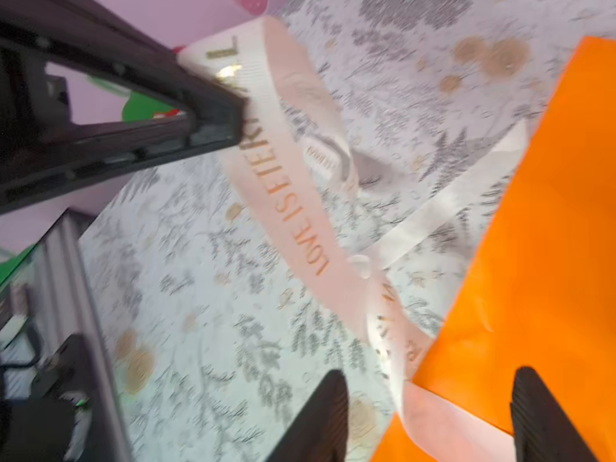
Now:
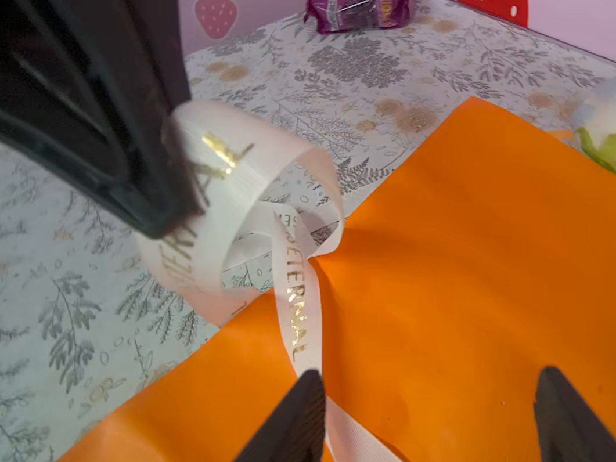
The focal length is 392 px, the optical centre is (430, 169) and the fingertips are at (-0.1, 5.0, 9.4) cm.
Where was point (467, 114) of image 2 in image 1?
[587, 70]
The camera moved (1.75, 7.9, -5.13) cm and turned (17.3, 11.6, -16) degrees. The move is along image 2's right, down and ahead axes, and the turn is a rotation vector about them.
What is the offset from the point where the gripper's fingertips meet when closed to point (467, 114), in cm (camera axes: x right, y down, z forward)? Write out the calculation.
Same point in image 1: (587, 70)
Lens distortion: small
Without the rotation = (587, 70) rotated by (-17.3, -11.6, 16) degrees = (503, 224)
Shift in y = 224 - 114 = 110 px
Pixels from centre = 224 - 169 = 55 px
Depth = (focal length · move down - pixels from centre · move ahead) / shift = (392 · 7.9 - 55 · (-5.13)) / 110 = (3096.8 - (-282.15)) / 110 = 3378.95 / 110 = 30.7 cm
Right of the camera ≈ 2.9 cm
Down from the camera ≈ -4.1 cm
From the fingertips = (right, down, depth) - fingertips = (2.9, -4.1, 30.7) - (-0.1, 5.0, 9.4) = (3.0, -9.1, 21.3) cm
Would closing now pinch that exact spot? no
